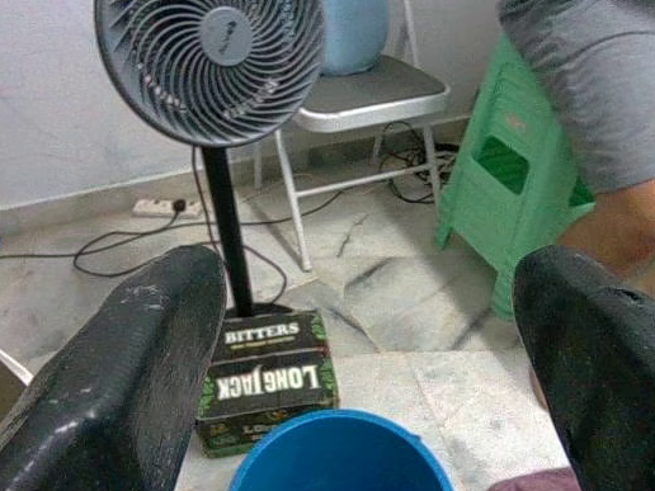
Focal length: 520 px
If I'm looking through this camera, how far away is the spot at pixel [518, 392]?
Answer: 38.6 inches.
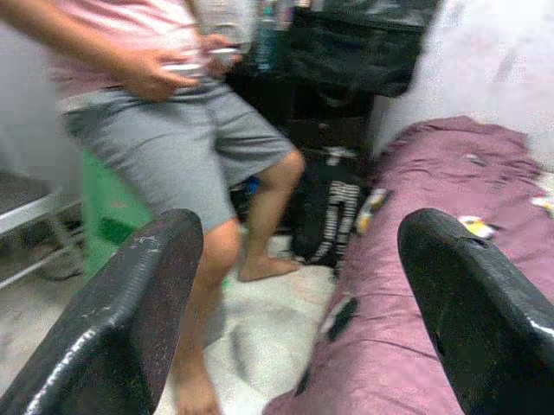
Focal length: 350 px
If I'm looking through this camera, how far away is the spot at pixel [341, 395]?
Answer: 19.8 inches.
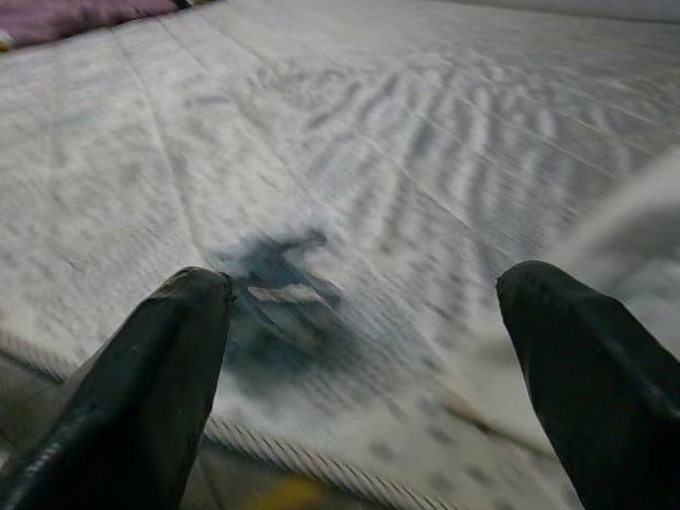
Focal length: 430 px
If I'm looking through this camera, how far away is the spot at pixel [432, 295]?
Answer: 10.5 inches.
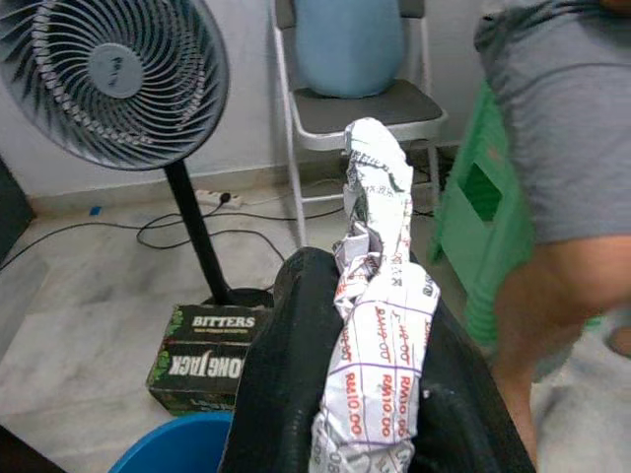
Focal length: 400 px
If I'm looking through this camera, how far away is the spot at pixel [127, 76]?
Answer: 18.4 inches.
